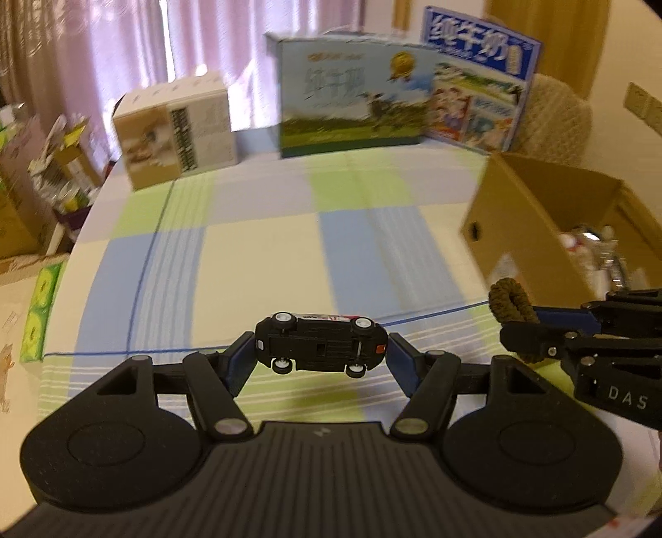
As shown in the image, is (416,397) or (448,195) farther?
(448,195)

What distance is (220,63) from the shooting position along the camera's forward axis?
105.7 cm

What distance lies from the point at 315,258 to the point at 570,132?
858 millimetres

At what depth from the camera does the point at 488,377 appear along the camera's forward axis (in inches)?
3.32

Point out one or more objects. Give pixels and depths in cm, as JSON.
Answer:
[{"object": "toy car", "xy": [322, 346], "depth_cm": 14.4}]

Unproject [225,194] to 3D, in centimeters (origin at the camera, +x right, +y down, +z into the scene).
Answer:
(-14.0, -9.7, 41.5)

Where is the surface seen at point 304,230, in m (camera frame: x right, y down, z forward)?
(-0.025, -0.041, 0.377)

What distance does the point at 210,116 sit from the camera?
38.3 cm

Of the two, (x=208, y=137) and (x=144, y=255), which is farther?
(x=208, y=137)

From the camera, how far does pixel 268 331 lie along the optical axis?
0.466 feet

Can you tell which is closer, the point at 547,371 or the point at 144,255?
the point at 547,371

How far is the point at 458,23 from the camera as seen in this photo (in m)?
0.387

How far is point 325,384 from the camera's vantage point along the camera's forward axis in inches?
10.01

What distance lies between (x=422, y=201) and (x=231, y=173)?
0.291 metres

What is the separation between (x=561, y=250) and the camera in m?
0.204

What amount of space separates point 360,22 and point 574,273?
4.330 ft

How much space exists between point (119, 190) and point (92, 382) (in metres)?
0.321

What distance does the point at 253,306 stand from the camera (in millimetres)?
302
